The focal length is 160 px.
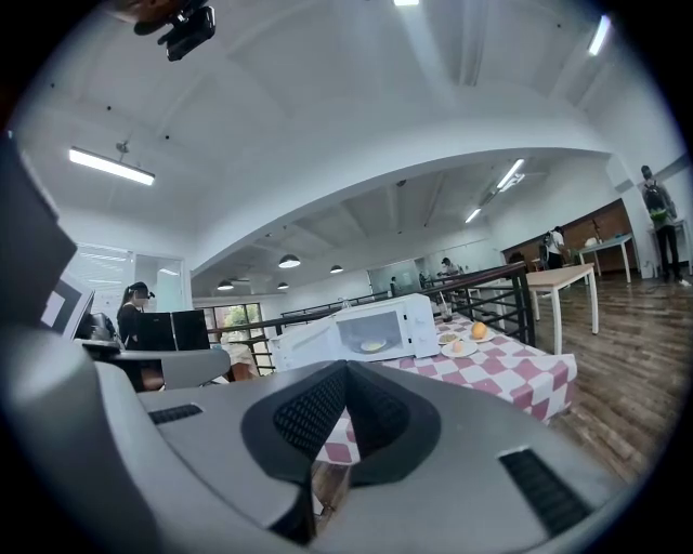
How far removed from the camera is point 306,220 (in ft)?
13.389

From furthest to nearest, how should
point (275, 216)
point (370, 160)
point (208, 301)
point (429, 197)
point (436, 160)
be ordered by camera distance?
point (208, 301) → point (429, 197) → point (275, 216) → point (370, 160) → point (436, 160)

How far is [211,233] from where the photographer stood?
90.90 inches

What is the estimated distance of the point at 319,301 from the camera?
5865 mm

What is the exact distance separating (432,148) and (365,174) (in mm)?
758

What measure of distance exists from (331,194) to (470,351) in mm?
1708

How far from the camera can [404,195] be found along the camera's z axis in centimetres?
377.9

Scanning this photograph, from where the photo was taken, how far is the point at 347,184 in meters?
1.537

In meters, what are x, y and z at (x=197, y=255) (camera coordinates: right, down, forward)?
(-2.750, -0.407, 2.430)

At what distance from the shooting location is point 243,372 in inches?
55.18

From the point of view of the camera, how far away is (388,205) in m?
4.074

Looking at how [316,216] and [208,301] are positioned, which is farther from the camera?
[208,301]

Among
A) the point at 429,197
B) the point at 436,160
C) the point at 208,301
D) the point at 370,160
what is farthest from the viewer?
the point at 208,301

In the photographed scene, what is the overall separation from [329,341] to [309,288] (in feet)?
18.243

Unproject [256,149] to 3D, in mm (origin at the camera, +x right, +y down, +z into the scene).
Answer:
(-1438, -2075, 2052)

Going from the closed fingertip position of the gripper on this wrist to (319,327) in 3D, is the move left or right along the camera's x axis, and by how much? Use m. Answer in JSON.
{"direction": "left", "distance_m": 0.085}

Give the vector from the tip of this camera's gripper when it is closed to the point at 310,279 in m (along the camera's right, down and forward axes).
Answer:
(-1.297, 0.026, 5.954)

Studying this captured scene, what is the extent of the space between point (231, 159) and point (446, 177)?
4539 mm

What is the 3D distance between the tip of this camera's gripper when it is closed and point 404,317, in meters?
0.613

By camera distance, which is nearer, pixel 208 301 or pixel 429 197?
pixel 429 197

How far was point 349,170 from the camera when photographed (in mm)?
1548

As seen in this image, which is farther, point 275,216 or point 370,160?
point 275,216

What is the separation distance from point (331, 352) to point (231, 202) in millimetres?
2788

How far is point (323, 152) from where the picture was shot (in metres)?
1.678

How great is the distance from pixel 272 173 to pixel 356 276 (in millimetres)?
4139

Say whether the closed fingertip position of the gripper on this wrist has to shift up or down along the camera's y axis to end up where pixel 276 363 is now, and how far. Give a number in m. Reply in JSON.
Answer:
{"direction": "down", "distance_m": 0.162}

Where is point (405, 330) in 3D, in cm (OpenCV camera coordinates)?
(25.3, 22.2, 64.2)
